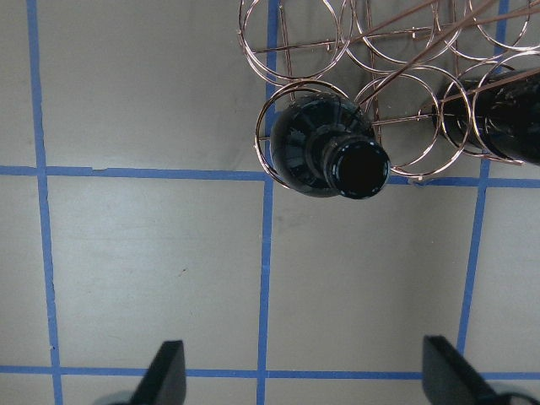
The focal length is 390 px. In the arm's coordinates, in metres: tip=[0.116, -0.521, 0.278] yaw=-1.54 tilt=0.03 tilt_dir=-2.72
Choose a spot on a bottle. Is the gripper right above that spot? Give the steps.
Bottle: pixel (326, 153)
Spot straight below the gripper: (280, 224)
Gap right in the picture ≈ 0.016 m
Gap up in the picture ≈ 0.078 m
Picture right, in the arm's axes = (cos(yaw), sin(yaw)) = (cos(-1.54), sin(-1.54)) = (0.031, -1.000)
Picture up, in the arm's axes = (-sin(yaw), cos(yaw)) = (1.000, 0.031)
Move = gap right × picture right + gap up × picture up = 0.016 × (0.031, -1.000) + 0.078 × (1.000, 0.031) = (0.078, -0.014) m
Goal = tip + move = (0.116, -0.521) + (0.078, -0.014) = (0.194, -0.535) m
Length of the move = √(0.078² + (-0.014)²) = 0.079 m
Lined up (within 0.02 m)? 0.079 ≥ 0.02, so no
